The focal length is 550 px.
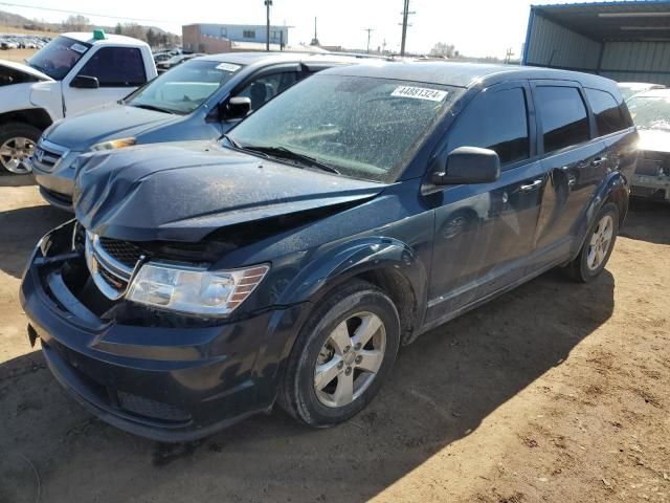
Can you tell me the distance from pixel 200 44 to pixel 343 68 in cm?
7421

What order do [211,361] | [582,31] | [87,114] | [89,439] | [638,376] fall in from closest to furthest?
[211,361] < [89,439] < [638,376] < [87,114] < [582,31]

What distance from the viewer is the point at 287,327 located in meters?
2.32

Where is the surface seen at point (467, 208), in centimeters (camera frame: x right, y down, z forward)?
(76, -25, 313)

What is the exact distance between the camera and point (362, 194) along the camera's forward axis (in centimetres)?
270

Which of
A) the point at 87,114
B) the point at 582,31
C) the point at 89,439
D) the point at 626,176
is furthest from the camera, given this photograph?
the point at 582,31

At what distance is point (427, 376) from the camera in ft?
11.1

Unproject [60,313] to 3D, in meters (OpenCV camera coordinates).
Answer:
(-1.25, 0.28, 2.49)

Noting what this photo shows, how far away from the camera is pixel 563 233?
4199 mm

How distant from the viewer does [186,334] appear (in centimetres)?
218

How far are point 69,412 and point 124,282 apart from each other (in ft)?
3.06

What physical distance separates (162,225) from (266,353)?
68cm

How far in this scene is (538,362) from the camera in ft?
11.9

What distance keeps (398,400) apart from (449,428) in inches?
13.0

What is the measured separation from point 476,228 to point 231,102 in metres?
3.11

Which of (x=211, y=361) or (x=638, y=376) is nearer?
(x=211, y=361)

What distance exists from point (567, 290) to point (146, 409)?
3781 millimetres

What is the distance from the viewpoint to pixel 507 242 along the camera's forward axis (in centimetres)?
354

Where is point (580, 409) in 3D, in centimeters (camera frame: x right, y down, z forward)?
(140, 90, 313)

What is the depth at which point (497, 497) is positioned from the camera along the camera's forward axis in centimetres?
246

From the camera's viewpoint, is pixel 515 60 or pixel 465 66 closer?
pixel 465 66

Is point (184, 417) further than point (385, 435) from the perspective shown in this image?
No

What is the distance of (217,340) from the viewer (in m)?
2.18
